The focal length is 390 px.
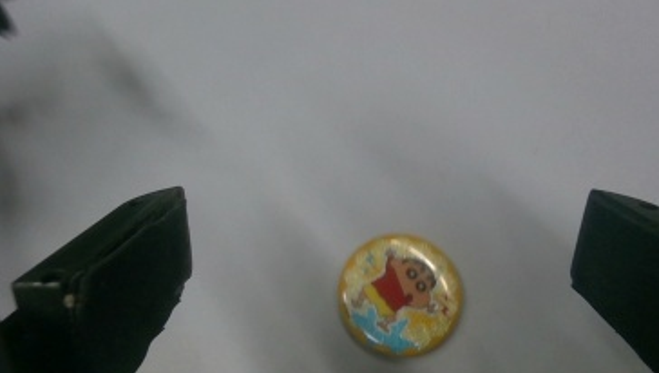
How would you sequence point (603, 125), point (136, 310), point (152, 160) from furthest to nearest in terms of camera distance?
point (152, 160), point (603, 125), point (136, 310)

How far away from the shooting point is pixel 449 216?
0.161 meters

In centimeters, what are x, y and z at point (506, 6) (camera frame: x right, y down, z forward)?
(10.3, -10.5, 22.4)

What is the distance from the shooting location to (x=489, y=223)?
15.7 centimetres

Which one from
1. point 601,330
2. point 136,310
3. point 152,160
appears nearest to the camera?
point 136,310

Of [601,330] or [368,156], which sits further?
[368,156]

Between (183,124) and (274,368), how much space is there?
0.132 metres

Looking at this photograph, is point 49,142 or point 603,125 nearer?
point 603,125

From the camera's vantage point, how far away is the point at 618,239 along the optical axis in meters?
0.075

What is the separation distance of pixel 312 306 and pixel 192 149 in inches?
3.98

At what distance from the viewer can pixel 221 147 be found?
0.643ft

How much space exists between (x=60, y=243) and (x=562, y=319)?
0.682ft

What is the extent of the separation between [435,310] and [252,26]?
0.198 metres

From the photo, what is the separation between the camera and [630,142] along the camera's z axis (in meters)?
0.167

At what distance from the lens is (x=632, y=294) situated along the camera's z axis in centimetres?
7.3

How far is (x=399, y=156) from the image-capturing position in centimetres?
17.9

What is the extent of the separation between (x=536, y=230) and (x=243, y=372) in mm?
123

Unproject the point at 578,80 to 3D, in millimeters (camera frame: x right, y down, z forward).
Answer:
(123, -52, 189)

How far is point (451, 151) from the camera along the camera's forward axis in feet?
0.581

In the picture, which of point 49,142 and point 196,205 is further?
point 49,142

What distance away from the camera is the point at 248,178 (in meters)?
0.184

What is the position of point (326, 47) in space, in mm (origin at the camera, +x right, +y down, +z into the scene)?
(-1, -80, 225)

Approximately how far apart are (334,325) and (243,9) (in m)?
0.207
